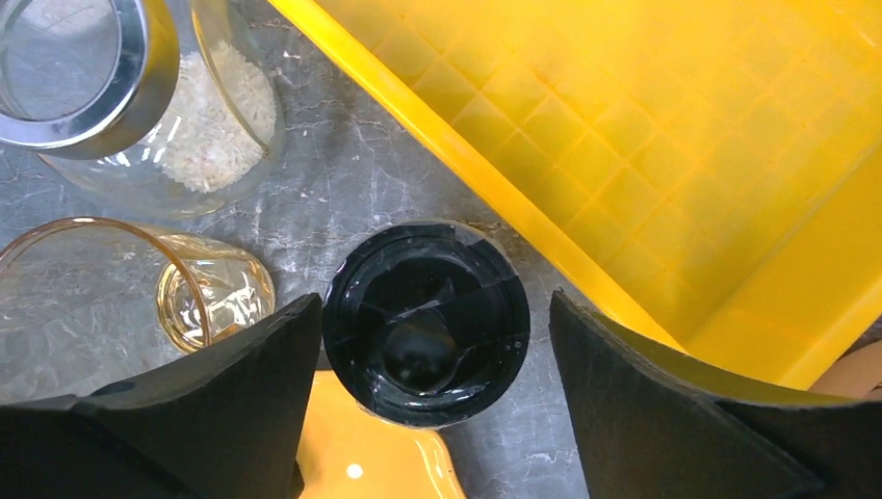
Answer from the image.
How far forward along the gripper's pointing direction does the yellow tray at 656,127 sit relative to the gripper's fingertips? around 0.116m
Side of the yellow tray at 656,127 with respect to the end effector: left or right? right
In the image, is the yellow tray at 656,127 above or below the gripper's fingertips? above
